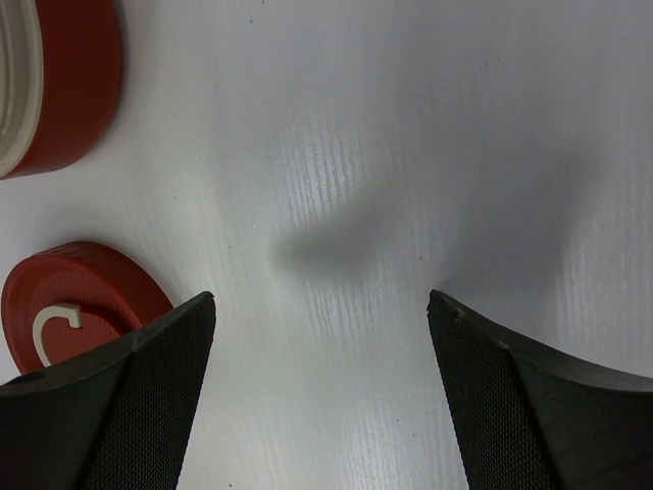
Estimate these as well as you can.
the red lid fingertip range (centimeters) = 14.0
